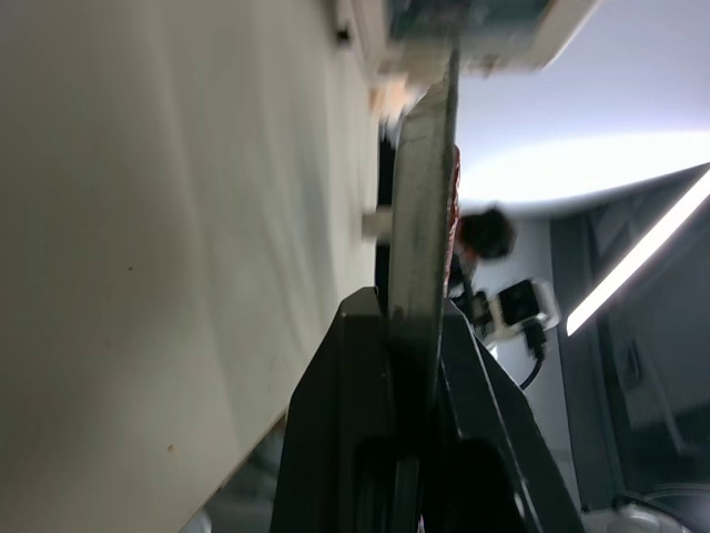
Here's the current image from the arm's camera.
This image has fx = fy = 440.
Prompt: For this image, determine the depth of point (x=354, y=328).
Response: Approx. 2.7 inches.

Prompt: Tell me how far into the scene point (x=437, y=275) sits, measured from the camera.
Response: Approx. 2.4 inches.

Prompt: Guess how far point (x=391, y=338) is from the lens.
Response: Approx. 2.7 inches.

Prompt: how far point (x=437, y=275) from point (x=354, y=328)
Response: Approx. 0.7 inches.

Prompt: How far off is point (x=470, y=376) from whoever took this picture?
Response: Approx. 2.4 inches.

Prompt: How much farther away does point (x=271, y=195) sit than point (x=450, y=218)?
Response: Approx. 5.0 inches.

Prompt: Give the depth of point (x=348, y=313) relative to the camera.
Response: Approx. 2.9 inches.

Prompt: Length of the straight line joining point (x=391, y=338) and point (x=470, y=376)?
Response: Approx. 0.5 inches.

